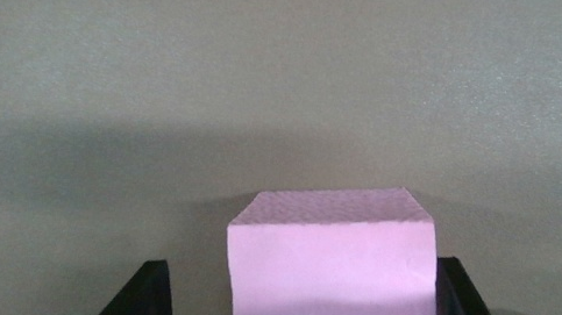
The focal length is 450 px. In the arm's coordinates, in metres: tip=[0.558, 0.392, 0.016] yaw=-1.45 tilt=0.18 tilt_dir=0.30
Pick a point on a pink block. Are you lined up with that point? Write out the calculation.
Pink block: at (331, 280)
Going straight down, the gripper lands at: (303, 265)
Offset right in the image ≈ 0.012 m
Offset up in the image ≈ 0.009 m (measured in the arm's xy plane; from this camera angle, the point appears below the landing spot)
Image right, in the arm's axes = (cos(yaw), sin(yaw)) = (cos(-1.45), sin(-1.45)) = (0.121, -0.993)
Image up, in the arm's axes = (-sin(yaw), cos(yaw)) = (0.993, 0.121)
Move = offset right × image right + offset up × image up = 0.012 × (0.121, -0.993) + 0.009 × (0.993, 0.121) = (0.010, -0.011) m
Target = tip + move = (0.558, 0.392) + (0.010, -0.011) = (0.568, 0.381) m
Distance to move = √(0.010² + (-0.011)²) = 0.015 m
Lined up (within 0.02 m)? 0.015 < 0.02, so yes
